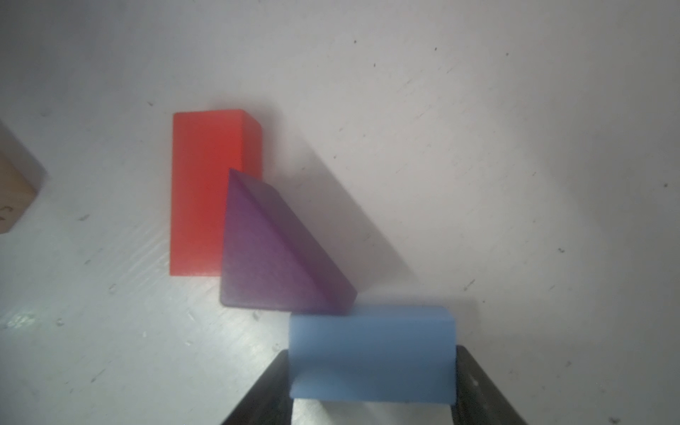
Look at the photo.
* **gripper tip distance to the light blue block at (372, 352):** 0.7 inches.
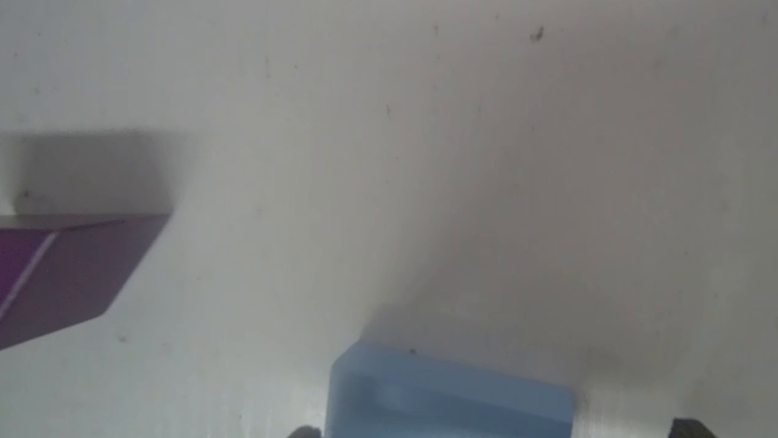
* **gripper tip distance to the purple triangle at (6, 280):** 4.2 inches.
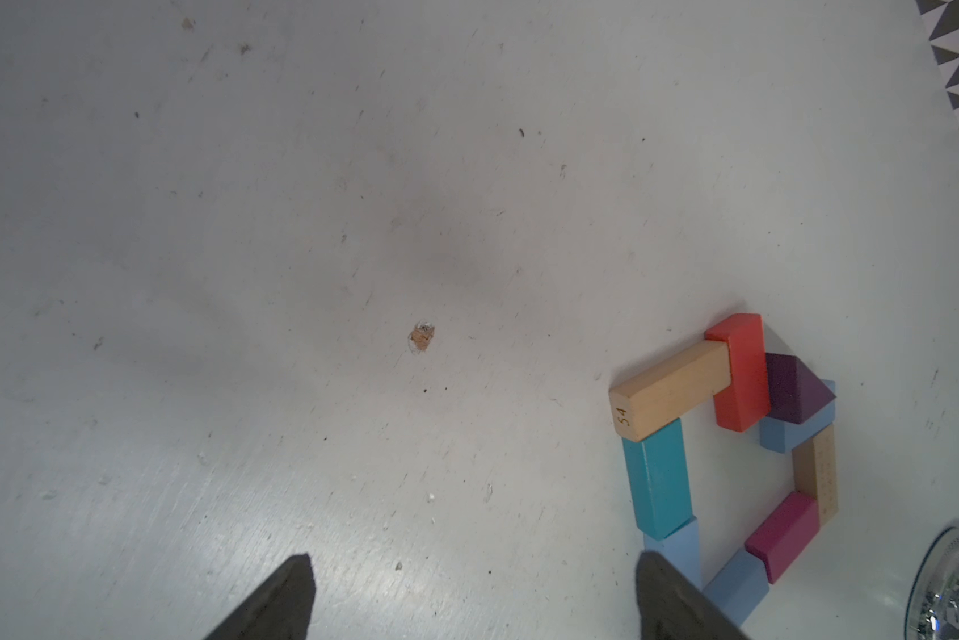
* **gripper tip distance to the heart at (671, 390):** 6.5 inches.
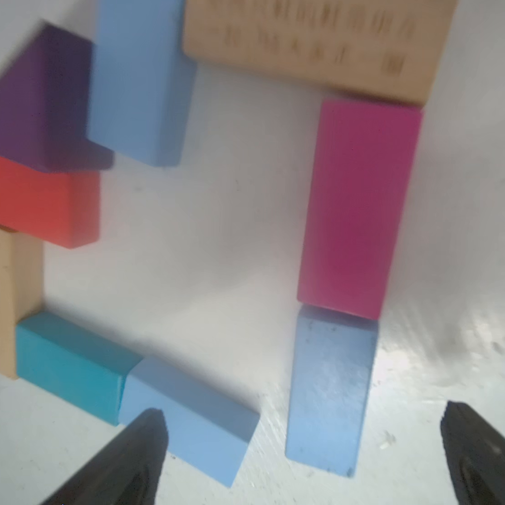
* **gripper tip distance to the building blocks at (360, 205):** 2.5 inches.
